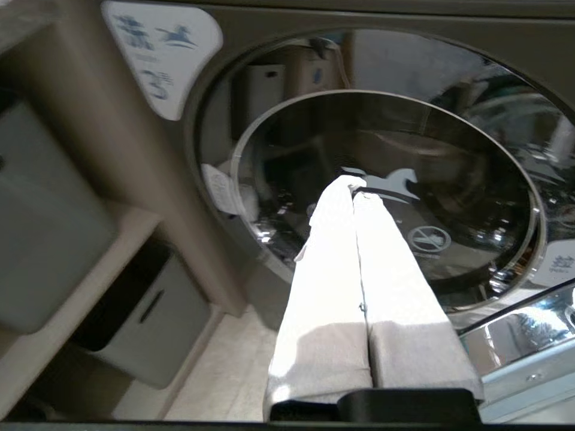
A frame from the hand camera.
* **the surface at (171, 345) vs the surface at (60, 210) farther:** The surface at (171, 345)
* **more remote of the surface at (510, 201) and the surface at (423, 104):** The surface at (510, 201)
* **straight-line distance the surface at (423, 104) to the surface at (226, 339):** 95.6 centimetres
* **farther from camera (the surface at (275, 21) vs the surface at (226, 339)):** The surface at (226, 339)
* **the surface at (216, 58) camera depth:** 38.8 centimetres
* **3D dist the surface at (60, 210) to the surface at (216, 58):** 43.8 centimetres
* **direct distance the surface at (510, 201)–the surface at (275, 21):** 31.5 centimetres
